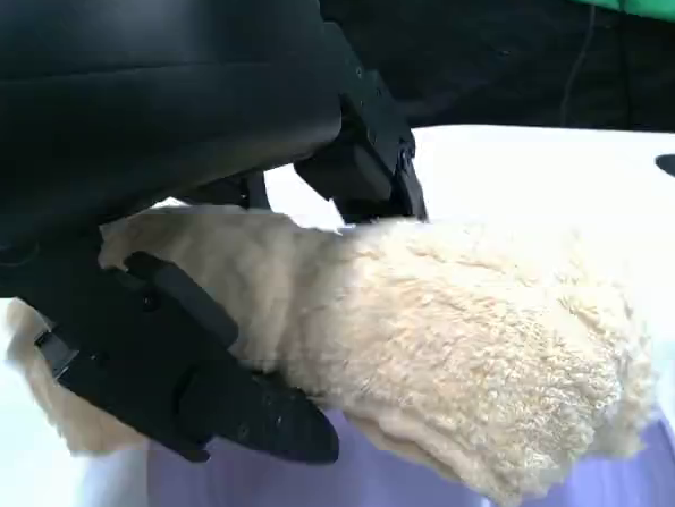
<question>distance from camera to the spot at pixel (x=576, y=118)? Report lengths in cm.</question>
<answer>Roughly 70.8 cm from the viewpoint.</answer>
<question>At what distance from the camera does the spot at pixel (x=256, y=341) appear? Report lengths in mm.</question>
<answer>102 mm or so.</answer>
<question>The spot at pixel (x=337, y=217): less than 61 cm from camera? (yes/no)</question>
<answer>Yes.</answer>
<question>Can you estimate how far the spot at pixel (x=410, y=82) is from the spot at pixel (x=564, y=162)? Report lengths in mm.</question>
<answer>About 412 mm, straight-line.</answer>
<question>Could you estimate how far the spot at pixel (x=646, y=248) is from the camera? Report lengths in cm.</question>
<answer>Depth: 29.2 cm.</answer>
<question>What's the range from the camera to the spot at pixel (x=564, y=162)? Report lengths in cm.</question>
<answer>38.7 cm, roughly.</answer>
